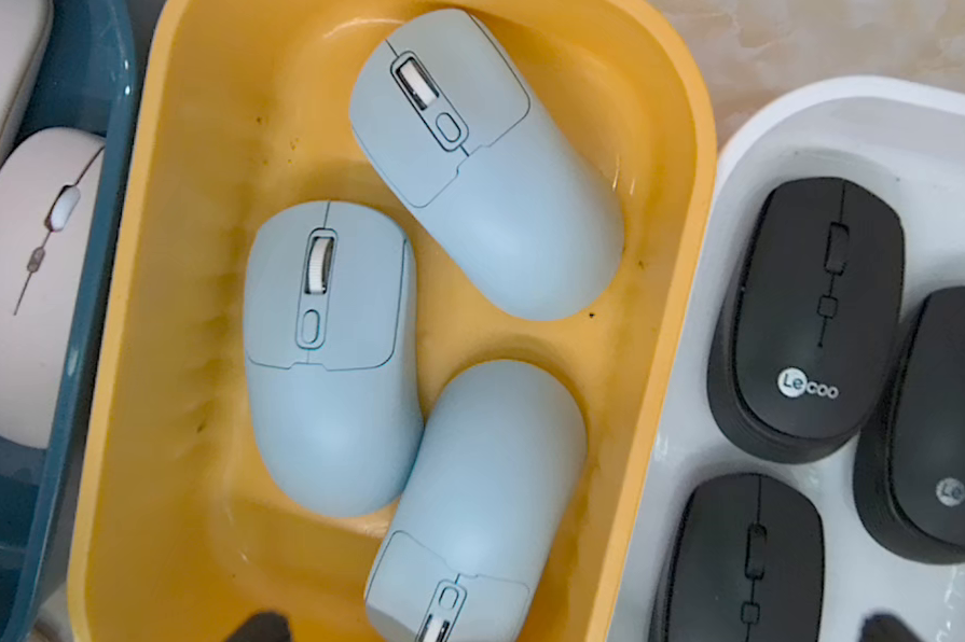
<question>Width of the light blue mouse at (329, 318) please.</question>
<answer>about 2.2 in</answer>
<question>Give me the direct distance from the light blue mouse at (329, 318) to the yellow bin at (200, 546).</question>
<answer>about 4.3 in</answer>
